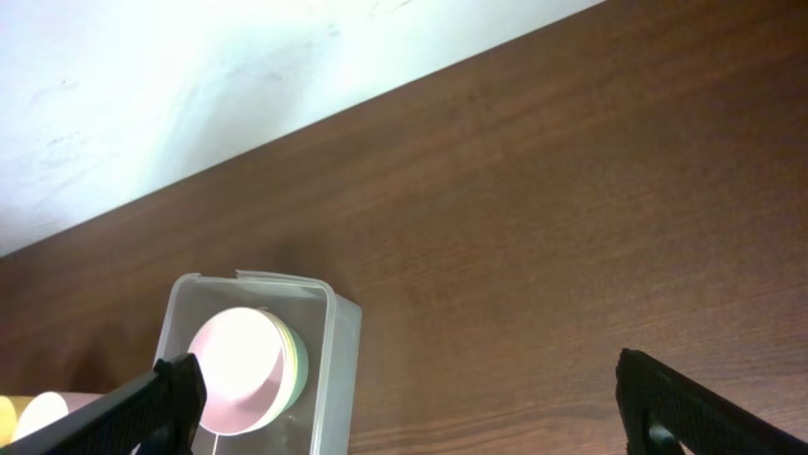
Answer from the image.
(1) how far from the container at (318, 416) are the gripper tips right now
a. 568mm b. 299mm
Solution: b.
